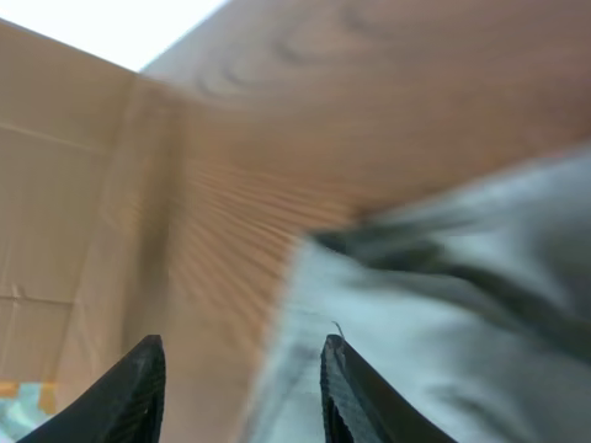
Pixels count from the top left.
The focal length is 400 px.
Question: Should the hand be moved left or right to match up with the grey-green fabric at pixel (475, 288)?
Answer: For the grey-green fabric at pixel (475, 288), it's right.

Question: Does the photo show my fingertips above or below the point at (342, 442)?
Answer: The fingertips appear above the point at (342, 442) in the photo.

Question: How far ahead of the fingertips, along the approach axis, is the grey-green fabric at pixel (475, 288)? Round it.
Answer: About 6 centimetres, forward only.

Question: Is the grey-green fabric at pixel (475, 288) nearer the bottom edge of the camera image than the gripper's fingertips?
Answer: No.

